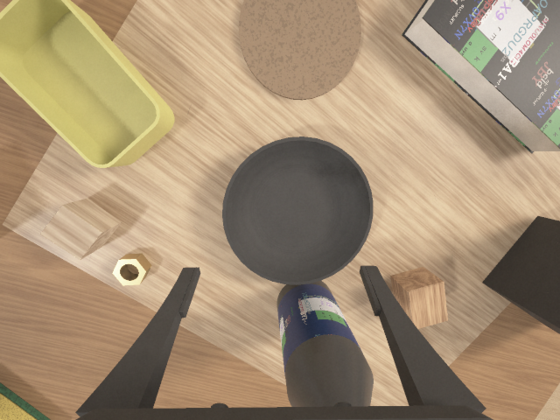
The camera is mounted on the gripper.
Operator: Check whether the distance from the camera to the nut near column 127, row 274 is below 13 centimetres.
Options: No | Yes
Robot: No
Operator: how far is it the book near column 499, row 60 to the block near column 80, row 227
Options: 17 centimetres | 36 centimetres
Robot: 36 centimetres
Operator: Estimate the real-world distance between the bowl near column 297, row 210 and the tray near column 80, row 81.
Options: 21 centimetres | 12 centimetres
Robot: 21 centimetres
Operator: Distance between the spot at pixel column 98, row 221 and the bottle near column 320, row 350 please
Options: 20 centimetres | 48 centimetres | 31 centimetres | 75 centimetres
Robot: 20 centimetres
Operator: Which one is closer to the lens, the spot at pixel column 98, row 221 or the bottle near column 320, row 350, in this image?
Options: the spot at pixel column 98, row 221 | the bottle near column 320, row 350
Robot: the bottle near column 320, row 350
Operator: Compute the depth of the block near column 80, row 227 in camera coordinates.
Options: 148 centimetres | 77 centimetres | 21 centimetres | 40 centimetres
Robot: 21 centimetres
